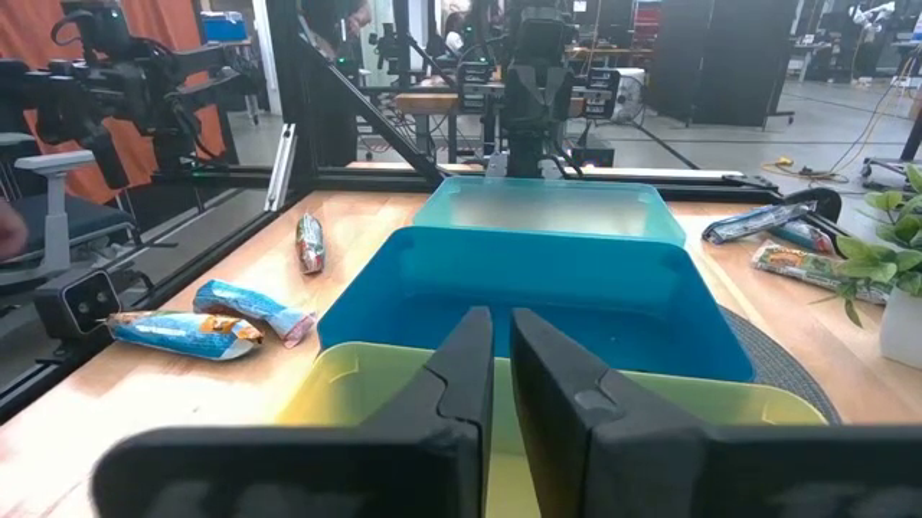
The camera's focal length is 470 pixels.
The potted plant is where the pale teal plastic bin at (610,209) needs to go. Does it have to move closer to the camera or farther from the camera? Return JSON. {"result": "closer"}
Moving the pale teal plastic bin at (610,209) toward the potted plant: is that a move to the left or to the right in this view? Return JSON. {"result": "right"}
